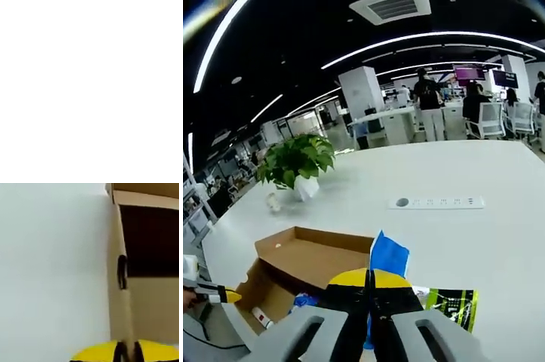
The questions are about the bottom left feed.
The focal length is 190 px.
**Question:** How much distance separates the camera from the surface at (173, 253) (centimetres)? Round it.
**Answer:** ~22 centimetres.

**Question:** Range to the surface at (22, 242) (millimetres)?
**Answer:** ~261 millimetres.

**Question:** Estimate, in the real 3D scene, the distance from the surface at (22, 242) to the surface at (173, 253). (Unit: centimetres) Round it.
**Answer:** ~21 centimetres.

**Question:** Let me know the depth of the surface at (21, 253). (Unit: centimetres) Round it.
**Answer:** ~25 centimetres.

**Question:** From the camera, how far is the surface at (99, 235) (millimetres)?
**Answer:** ~270 millimetres.

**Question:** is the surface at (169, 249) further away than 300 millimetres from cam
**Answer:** No.

